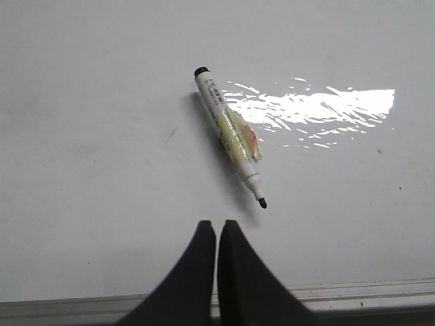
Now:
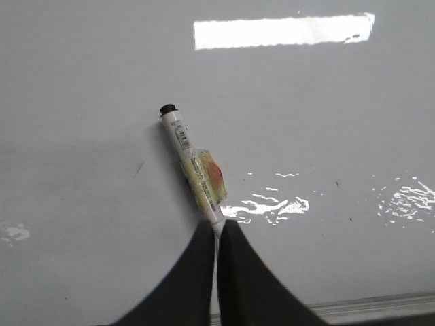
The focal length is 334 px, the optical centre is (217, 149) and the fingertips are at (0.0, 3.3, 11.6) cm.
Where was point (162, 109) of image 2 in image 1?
[196, 71]
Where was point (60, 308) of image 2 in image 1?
[81, 273]
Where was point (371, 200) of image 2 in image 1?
[420, 167]
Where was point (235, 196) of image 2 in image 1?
[270, 161]
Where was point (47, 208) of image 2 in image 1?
[80, 169]
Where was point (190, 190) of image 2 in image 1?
[223, 150]
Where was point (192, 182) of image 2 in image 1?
[225, 135]
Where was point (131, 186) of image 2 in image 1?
[164, 150]
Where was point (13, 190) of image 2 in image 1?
[48, 151]
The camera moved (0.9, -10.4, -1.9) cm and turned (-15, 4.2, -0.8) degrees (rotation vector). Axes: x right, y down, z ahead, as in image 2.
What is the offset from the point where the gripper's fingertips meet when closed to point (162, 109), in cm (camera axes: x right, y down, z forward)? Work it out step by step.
Same point in image 1: (196, 71)
Lens distortion: small
Corrected for the turn = (196, 71) rotated by (15, -4.2, 0.8) degrees = (169, -31)
Parallax in y = -31 - 109 = -140 px
Pixels from centre = -31 - 149 = -180 px
Depth = (focal length · move down - pixels from centre · move ahead) / parallax = (334 · (-10.4) - (-180) · (-1.9)) / (-140) = (-3473.6 - 342) / (-140) = -3815.6 / (-140) = 27.3 cm
Right of the camera = (x - centre x) · depth / focal length = (162 - 217) · 27.3 / 334 = -4.5 cm
Down from the camera = (y - centre y) · depth / focal length = (109 - 149) · 27.3 / 334 = -3.3 cm
From the fingertips = (right, down, depth) - fingertips = (-4.5, -3.3, 27.3) - (0.0, 3.3, 11.6) = (-4.5, -6.6, 15.7) cm
Between the fingers? no
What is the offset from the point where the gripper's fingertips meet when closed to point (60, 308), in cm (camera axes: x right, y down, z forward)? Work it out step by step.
Same point in image 1: (81, 273)
Lens distortion: small
Corrected for the turn = (81, 273) rotated by (15, -4.2, 0.8) degrees = (59, 181)
Parallax in y = 181 - 308 = -127 px
Pixels from centre = 181 - 149 = 32 px
Depth = (focal length · move down - pixels from centre · move ahead) / parallax = (334 · (-10.4) - 32 · (-1.9)) / (-127) = (-3473.6 - (-60.8)) / (-127) = -3412.8 / (-127) = 26.9 cm
Right of the camera ≈ -12.5 cm
Down from the camera ≈ 12.7 cm
From the fingertips = (right, down, depth) - fingertips = (-12.5, 12.7, 26.9) - (0.0, 3.3, 11.6) = (-12.5, 9.4, 15.3) cm
Between the fingers? no
